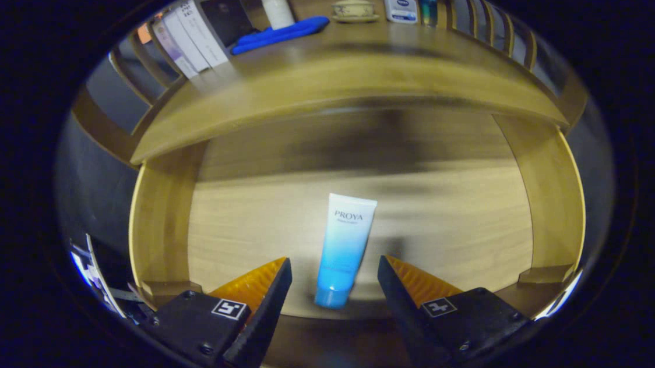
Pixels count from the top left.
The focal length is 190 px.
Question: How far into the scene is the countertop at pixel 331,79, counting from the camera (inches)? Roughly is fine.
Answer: Roughly 4 in.

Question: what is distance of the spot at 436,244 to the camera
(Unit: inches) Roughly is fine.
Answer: 6 in from the camera.

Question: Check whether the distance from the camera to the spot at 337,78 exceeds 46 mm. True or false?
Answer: true

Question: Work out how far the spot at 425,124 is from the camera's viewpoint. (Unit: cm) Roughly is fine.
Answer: Its depth is about 20 cm.

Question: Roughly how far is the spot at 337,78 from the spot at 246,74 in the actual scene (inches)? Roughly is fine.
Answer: I'd say 4 in.

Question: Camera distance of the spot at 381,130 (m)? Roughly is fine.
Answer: 0.21 m from the camera.

